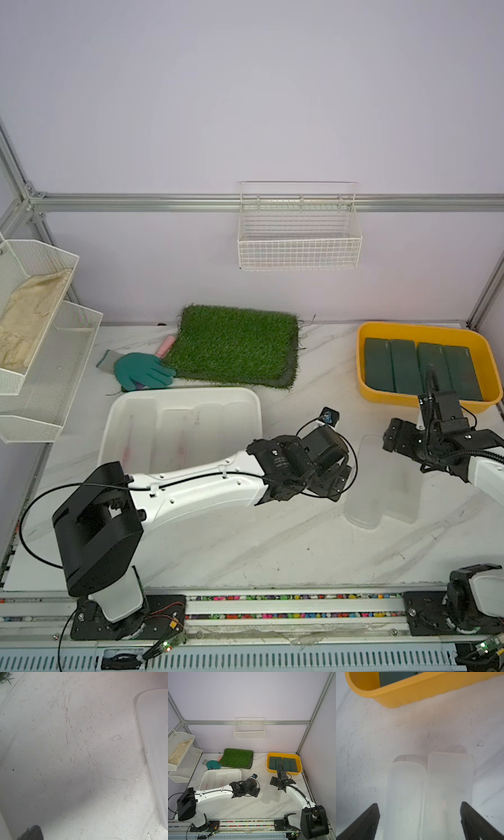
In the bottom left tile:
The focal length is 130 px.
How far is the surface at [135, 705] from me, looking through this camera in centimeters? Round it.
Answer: 23cm
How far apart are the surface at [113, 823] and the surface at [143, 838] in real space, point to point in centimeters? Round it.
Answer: 5cm
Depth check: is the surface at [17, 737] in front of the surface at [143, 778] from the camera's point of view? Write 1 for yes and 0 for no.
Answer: 0
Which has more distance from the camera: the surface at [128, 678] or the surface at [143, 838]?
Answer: the surface at [128, 678]
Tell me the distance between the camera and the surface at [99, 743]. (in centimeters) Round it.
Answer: 22cm
